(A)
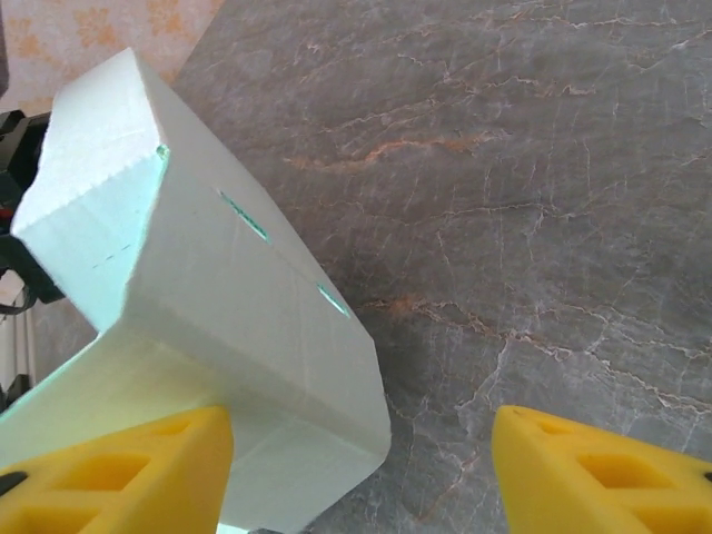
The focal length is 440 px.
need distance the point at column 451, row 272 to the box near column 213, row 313 Around 0.157m, point to point.
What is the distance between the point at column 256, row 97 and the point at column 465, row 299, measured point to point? I'd say 0.323m.
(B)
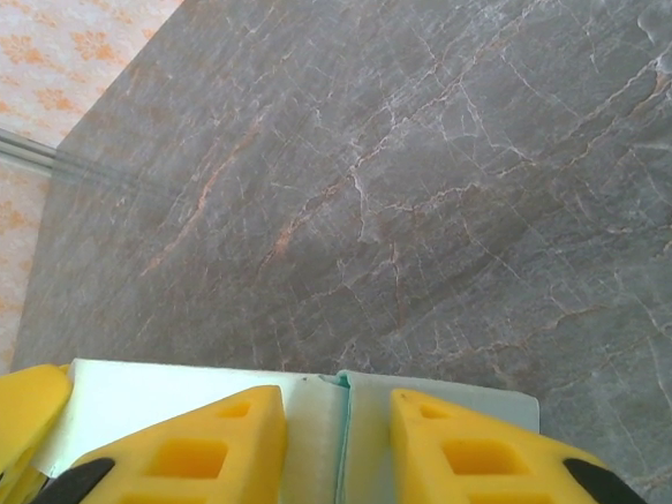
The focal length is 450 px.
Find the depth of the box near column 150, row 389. 0.136m.
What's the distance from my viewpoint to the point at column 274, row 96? The camera is 0.318m from the point at column 274, row 96.
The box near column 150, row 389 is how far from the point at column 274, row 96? Somewhere around 0.237m.
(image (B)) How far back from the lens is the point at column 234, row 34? The depth is 0.387m.
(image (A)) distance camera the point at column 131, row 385 About 0.082m.
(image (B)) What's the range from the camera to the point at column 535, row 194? 0.175m from the camera.
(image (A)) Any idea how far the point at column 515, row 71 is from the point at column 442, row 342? It comes to 0.159m.
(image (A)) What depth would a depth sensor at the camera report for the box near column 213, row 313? 0.090m, roughly.
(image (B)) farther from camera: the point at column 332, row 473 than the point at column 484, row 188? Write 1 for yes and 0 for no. 0
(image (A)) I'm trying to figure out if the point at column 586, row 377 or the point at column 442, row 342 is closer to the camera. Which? the point at column 586, row 377
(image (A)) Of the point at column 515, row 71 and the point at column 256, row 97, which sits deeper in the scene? The point at column 256, row 97 is further.
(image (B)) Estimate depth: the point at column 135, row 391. The point at column 135, row 391 sits about 0.141m away.
